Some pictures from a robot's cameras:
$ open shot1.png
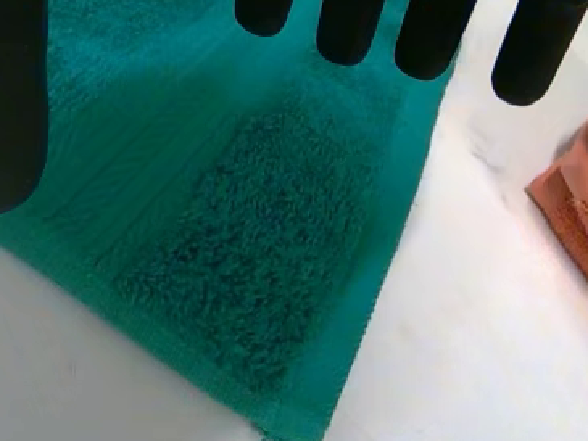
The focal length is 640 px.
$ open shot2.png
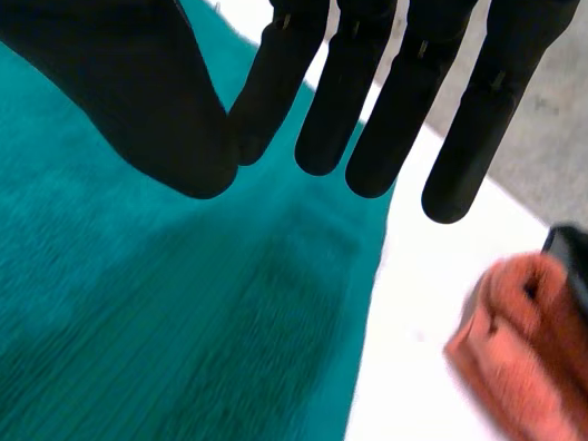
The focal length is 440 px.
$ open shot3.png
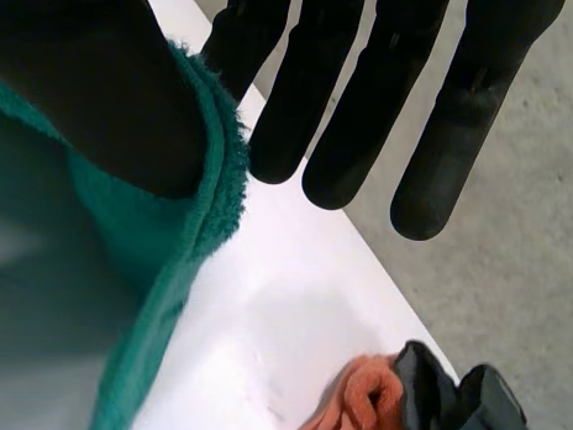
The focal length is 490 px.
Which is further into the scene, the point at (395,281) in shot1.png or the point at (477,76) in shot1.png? the point at (477,76) in shot1.png
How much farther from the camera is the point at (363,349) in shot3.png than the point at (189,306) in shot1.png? 32.5 centimetres
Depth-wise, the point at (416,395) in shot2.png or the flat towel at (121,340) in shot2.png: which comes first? the flat towel at (121,340) in shot2.png
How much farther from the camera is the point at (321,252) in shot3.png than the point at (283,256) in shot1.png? 34.8 centimetres
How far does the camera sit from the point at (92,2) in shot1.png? around 19.6 centimetres
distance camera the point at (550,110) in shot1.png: around 35.0 centimetres
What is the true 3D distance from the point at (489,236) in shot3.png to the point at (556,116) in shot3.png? around 16.2 centimetres
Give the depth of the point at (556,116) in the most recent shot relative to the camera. around 57.1 centimetres
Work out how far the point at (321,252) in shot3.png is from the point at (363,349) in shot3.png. around 11.1 centimetres
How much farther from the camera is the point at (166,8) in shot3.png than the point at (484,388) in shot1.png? 39.4 centimetres
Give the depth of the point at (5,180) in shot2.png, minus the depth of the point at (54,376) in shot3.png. -4.8 centimetres
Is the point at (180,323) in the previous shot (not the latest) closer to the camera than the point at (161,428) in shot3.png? yes
